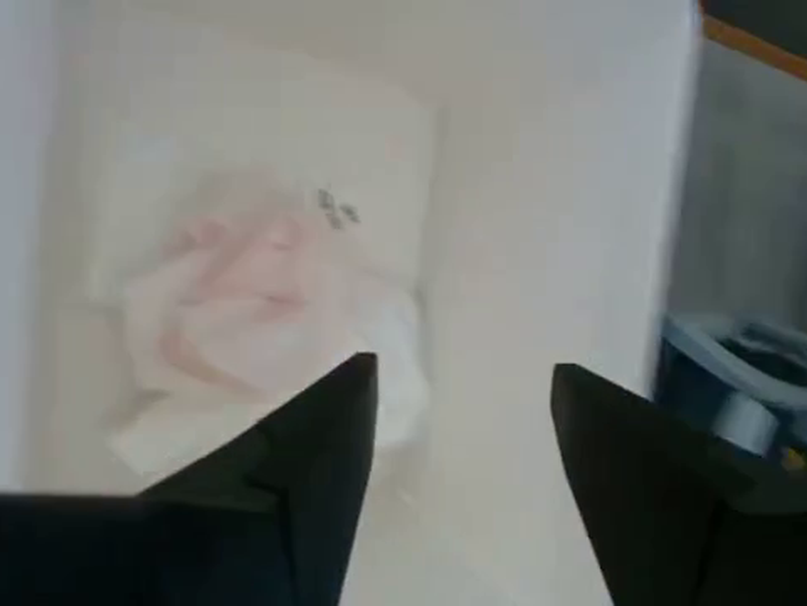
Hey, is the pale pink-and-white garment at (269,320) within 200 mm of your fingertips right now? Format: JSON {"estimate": false}
